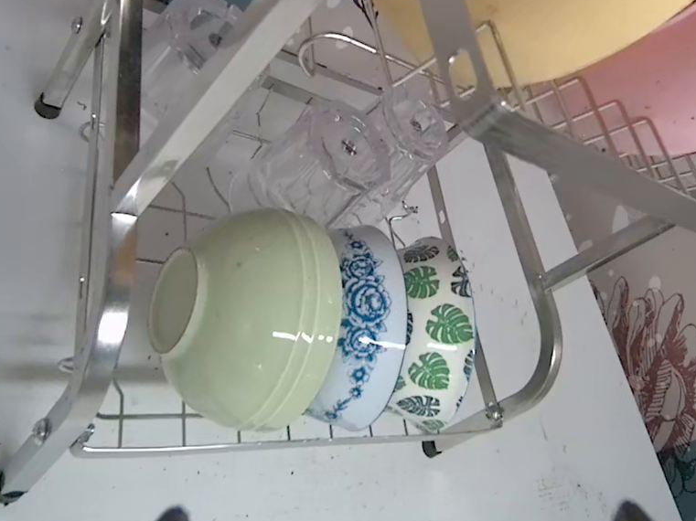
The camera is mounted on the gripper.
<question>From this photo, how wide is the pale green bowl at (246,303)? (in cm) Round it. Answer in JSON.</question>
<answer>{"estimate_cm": 10}</answer>
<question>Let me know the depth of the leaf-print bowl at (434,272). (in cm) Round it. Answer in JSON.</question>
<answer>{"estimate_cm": 39}</answer>
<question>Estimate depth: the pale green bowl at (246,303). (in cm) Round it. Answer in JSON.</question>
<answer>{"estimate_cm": 30}</answer>
